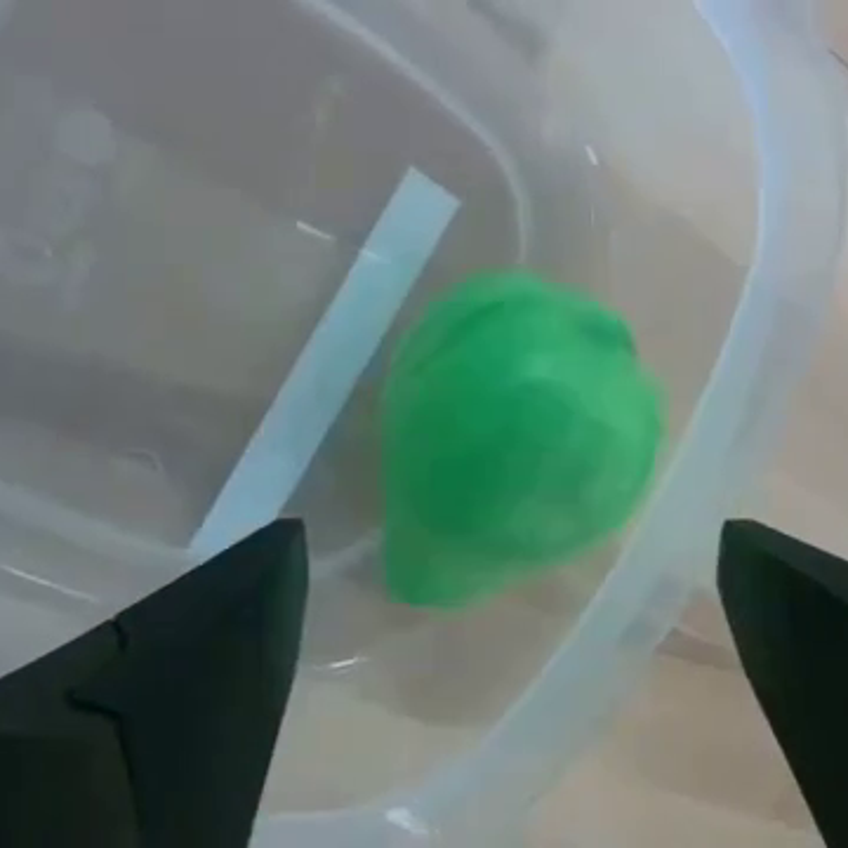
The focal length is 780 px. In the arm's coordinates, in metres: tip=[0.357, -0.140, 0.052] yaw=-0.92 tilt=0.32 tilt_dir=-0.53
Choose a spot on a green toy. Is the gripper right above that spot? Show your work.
Green toy: pixel (517, 448)
Going straight down, the gripper lands at: (462, 481)
Error right in the picture ≈ 0.010 m
Error up in the picture ≈ 0.006 m
Picture right, in the arm's axes = (cos(yaw), sin(yaw)) = (cos(-0.92), sin(-0.92)) = (0.606, -0.796)
Picture up, in the arm's axes = (-sin(yaw), cos(yaw)) = (0.796, 0.606)
Move = error right × picture right + error up × picture up = 0.010 × (0.606, -0.796) + 0.006 × (0.796, 0.606) = (0.011, -0.004) m
Target = tip + move = (0.357, -0.140) + (0.011, -0.004) = (0.368, -0.144) m
Distance to move = √(0.011² + (-0.004)²) = 0.012 m
Lined up (within 0.02 m)? 0.012 < 0.02, so yes
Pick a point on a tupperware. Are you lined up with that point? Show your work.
Tupperware: pixel (747, 354)
Going straight down, the gripper lands at: (462, 481)
Error right in the picture ≈ 0.092 m
Error up in the picture ≈ 0.015 m
Picture right, in the arm's axes = (cos(yaw), sin(yaw)) = (cos(-0.92), sin(-0.92)) = (0.606, -0.796)
Picture up, in the arm's axes = (-sin(yaw), cos(yaw)) = (0.796, 0.606)
Move = error right × picture right + error up × picture up = 0.092 × (0.606, -0.796) + 0.015 × (0.796, 0.606) = (0.068, -0.064) m
Target = tip + move = (0.357, -0.140) + (0.068, -0.064) = (0.425, -0.204) m
Distance to move = √(0.068² + (-0.064)²) = 0.093 m
Lined up (within 0.02 m)? 0.093 ≥ 0.02, so no
